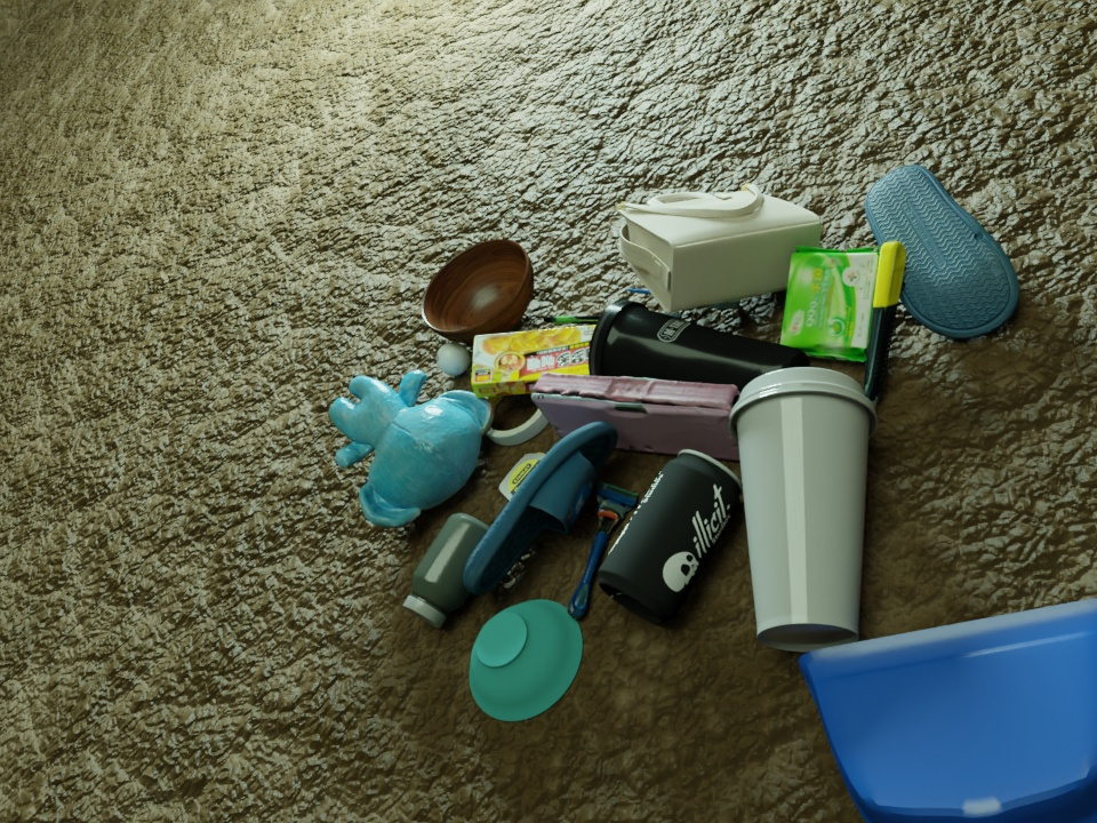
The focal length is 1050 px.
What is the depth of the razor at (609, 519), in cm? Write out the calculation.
Opposite edges: (625, 489), (569, 613)
True span across the line of sight ≈ 13.3 cm
Apparent span = √((625 - 569)² + (613 - 489)²) = 136 px
Depth = focal length × true span / apparent span = 1050 × 13.3 / 136 = 102.7 cm
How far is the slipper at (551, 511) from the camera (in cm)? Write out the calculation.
Opposite edges: (606, 422), (480, 595)
True span across the line of sight ≈ 21.1 cm
Apparent span = √((606 - 480)² + (595 - 422)²) = 214 px
Depth = focal length × true span / apparent span = 1050 × 21.1 / 214 = 103.5 cm
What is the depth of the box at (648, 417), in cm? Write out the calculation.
Opposite edges: (535, 404), (729, 420)
True span across the line of sight ≈ 19.5 cm
Apparent span = √((729 - 535)² + (420 - 404)²) = 195 px
Depth = focal length × true span / apparent span = 1050 × 19.5 / 195 = 105.0 cm
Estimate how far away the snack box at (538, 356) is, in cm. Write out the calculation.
Opposite edges: (471, 367), (588, 355)
True span across the line of sight ≈ 13.2 cm
Apparent span = √((588 - 471)² + (367 - 355)²) = 118 px
Depth = focal length × true span / apparent span = 1050 × 13.2 / 118 = 117.5 cm
